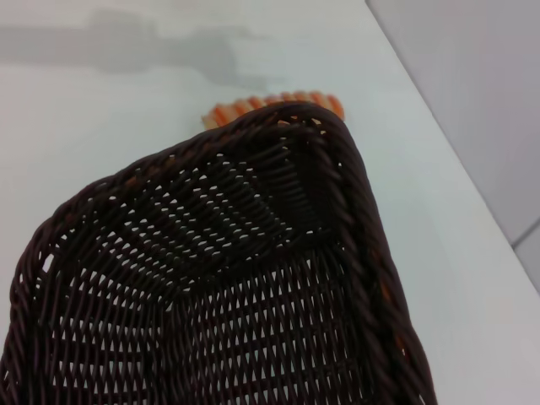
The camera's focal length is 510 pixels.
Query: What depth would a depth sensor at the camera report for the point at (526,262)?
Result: 0.495 metres
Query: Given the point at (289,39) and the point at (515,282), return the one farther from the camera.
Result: The point at (289,39)
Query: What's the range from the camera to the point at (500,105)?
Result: 0.517 metres
